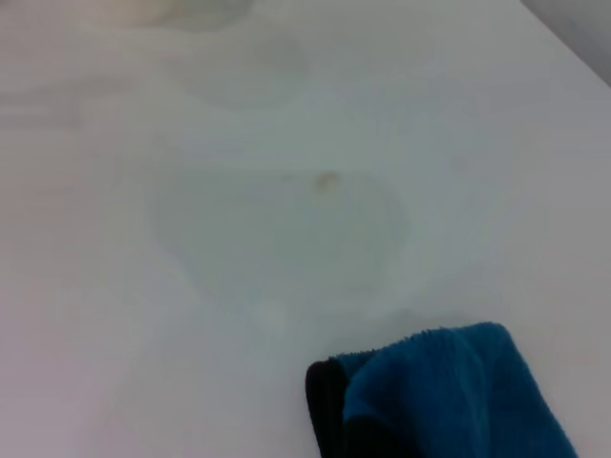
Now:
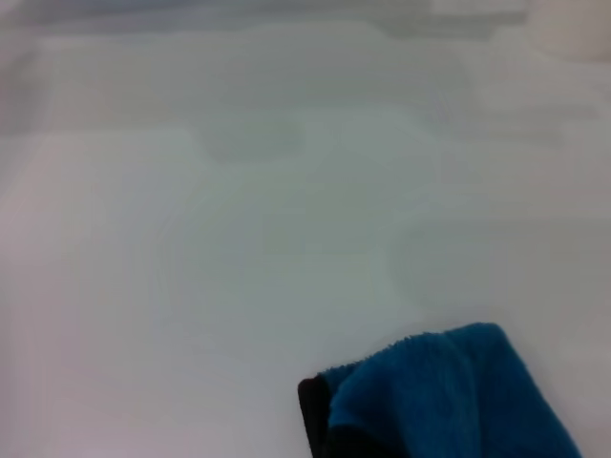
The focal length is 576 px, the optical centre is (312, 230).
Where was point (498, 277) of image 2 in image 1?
[49, 279]
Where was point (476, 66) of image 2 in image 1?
[35, 19]
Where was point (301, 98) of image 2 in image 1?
out of view
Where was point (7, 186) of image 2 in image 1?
out of view
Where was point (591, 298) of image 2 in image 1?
[162, 282]
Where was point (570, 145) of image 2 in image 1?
[145, 106]
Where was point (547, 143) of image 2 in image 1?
[119, 106]
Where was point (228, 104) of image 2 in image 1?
out of view
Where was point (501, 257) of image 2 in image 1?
[55, 253]
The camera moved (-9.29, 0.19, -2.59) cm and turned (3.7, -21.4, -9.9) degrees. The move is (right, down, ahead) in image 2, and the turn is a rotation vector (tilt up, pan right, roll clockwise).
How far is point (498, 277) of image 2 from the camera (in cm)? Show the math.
In image 1: (49, 279)
Lens distortion: small
With the camera's turn undone = (49, 279) rotated by (-3.7, 21.4, 9.9) degrees = (272, 286)
Disparity in x = 272 - 498 = -226 px
Pixels from centre = 272 - 312 = -40 px
Depth = (focal length · move right - pixels from centre · move ahead) / disparity = (576 · (-9.29) - (-40) · (-2.59)) / (-226) = (-5351.04 - 103.6) / (-226) = -5454.64 / (-226) = 24.1 cm
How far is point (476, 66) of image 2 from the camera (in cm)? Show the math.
In image 1: (35, 19)
Lens distortion: small
With the camera's turn undone = (35, 19) rotated by (-3.7, 21.4, 9.9) degrees = (303, 54)
Disparity in x = 303 - 476 = -173 px
Pixels from centre = 303 - 312 = -9 px
Depth = (focal length · move right - pixels from centre · move ahead) / disparity = (576 · (-9.29) - (-9) · (-2.59)) / (-173) = (-5351.04 - 23.31) / (-173) = -5374.35 / (-173) = 31.1 cm
